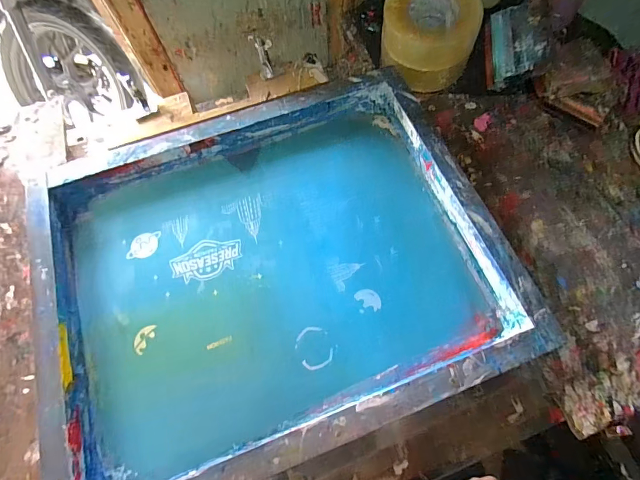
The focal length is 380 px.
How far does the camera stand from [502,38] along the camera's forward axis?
60.0 cm

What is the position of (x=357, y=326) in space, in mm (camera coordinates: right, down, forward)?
(47, 106, 466)

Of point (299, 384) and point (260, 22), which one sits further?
point (260, 22)

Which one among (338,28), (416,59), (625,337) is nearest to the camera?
(625,337)

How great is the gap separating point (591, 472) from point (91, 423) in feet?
3.109

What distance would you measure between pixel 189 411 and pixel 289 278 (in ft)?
0.621

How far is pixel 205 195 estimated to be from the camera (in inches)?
22.11

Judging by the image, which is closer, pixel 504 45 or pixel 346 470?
pixel 346 470

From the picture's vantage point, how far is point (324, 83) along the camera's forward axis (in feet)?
1.882

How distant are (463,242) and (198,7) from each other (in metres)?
0.545

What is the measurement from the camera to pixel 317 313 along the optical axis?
476 mm

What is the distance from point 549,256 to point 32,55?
56.33 inches

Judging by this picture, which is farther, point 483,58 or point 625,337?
point 483,58

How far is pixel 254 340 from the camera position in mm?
472

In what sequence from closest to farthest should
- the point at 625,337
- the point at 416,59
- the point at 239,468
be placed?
the point at 239,468, the point at 625,337, the point at 416,59

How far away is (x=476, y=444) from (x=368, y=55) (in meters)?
0.598

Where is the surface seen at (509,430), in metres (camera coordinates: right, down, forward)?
(0.212, 0.212, 0.412)

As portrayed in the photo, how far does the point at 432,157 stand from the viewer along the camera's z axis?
1.660 feet

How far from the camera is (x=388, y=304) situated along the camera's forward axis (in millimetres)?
473

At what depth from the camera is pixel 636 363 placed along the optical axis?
0.418m

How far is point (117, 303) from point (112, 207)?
14.7cm

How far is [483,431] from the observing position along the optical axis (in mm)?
415

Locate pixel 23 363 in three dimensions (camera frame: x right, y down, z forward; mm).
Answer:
(-356, 148, 484)
